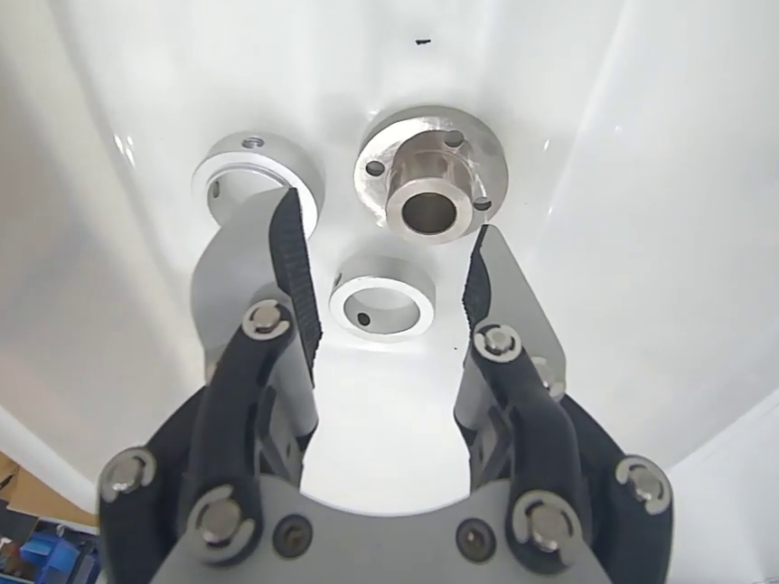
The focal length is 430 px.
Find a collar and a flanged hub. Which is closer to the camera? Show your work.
Collar: at (256, 179), depth ≈ 17.0 cm
Flanged hub: at (430, 179), depth ≈ 13.8 cm
Depths: 13.8 < 17.0
Closer to the camera: flanged hub
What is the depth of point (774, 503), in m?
2.54
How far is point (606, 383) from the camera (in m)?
0.25
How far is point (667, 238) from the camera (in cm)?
17.5
